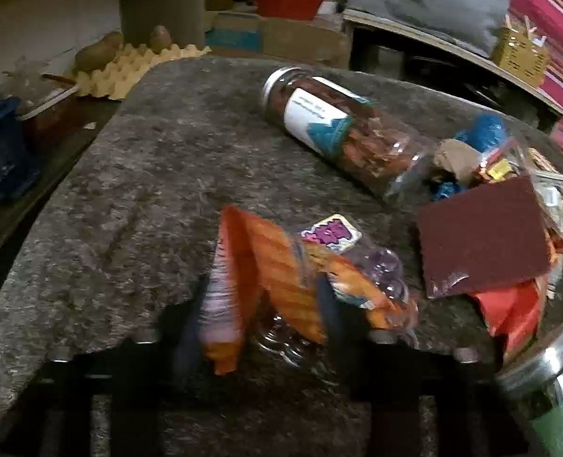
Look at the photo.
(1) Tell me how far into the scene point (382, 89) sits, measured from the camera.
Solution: Depth: 33.0 cm.
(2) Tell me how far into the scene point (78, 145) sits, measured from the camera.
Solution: Depth: 36.2 cm.
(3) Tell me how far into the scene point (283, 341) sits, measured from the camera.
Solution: Depth: 13.1 cm.
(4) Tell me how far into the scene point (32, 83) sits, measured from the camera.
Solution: Depth: 29.0 cm.
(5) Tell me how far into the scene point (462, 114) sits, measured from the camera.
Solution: Depth: 33.4 cm.
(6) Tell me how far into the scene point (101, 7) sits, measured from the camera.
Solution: Depth: 47.2 cm.
